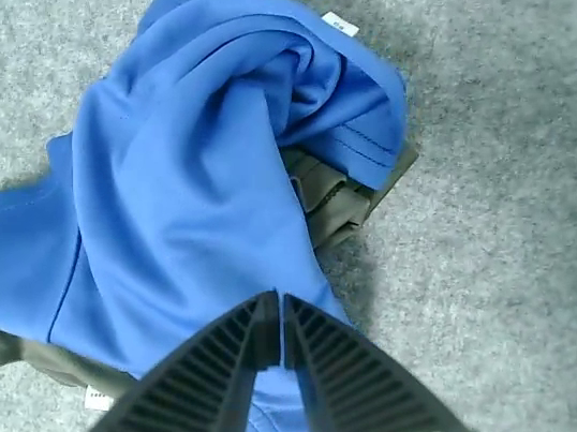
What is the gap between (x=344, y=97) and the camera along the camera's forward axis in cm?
19.6

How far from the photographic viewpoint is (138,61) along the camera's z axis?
177mm

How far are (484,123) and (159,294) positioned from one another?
6.39 inches

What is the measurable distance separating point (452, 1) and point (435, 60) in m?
0.03

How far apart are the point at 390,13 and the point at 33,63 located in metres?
0.18

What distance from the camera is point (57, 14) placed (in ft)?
0.82

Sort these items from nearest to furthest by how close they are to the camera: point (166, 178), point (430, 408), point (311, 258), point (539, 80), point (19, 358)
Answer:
point (430, 408)
point (166, 178)
point (311, 258)
point (539, 80)
point (19, 358)

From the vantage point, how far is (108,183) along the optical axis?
186 millimetres

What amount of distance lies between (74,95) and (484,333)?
238 mm

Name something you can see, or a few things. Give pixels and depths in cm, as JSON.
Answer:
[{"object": "blue shirt", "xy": [180, 178], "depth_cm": 15.9}]

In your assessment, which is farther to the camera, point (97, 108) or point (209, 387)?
point (97, 108)

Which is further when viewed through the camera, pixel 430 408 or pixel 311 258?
pixel 311 258

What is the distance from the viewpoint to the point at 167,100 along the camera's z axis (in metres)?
0.17

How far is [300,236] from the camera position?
0.18 metres

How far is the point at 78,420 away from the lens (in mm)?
277

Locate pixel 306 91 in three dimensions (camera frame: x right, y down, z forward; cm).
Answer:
(0.7, -4.9, 19.1)

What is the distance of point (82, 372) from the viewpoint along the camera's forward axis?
8.90 inches

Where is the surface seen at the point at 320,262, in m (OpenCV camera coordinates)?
(0.016, 0.023, 0.244)
